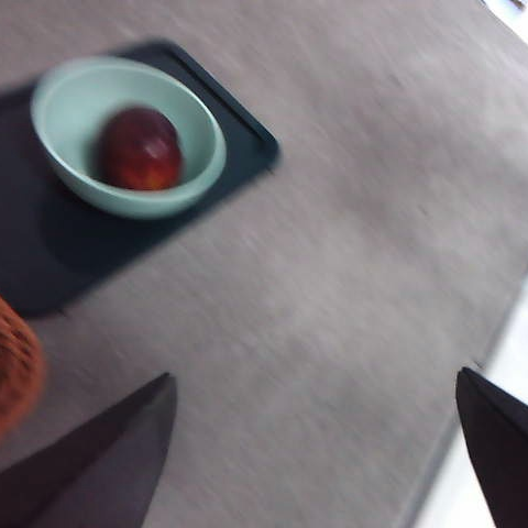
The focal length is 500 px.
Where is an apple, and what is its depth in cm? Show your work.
Location: (140, 154)
Endpoints: (98, 148), (178, 148)
Size in pixels = 178 - 98 = 80 px
Actual size ≈ 5.5 cm
Depth = focal length × actual size / size in pixels = 500 × 5.5 / 80 = 34.4 cm
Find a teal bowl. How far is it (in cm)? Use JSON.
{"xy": [81, 92], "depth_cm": 36.5}
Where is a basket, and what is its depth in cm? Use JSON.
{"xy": [0, 360], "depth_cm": 24.5}
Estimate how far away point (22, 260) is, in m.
0.32
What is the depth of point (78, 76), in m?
0.35
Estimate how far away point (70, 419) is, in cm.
29.5
